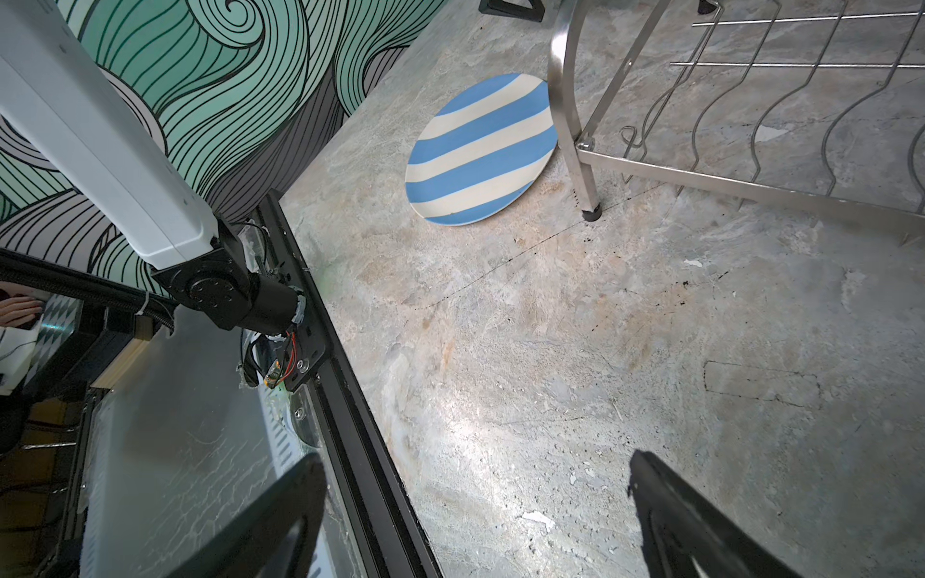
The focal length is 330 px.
**Of the left or right border of the picture, which does the rack @ 766,67 sit away from?**
left

**Hooking the rack @ 766,67 and towing it rightward across the picture would take it which way, away from the centre or toward the centre?**
away from the centre

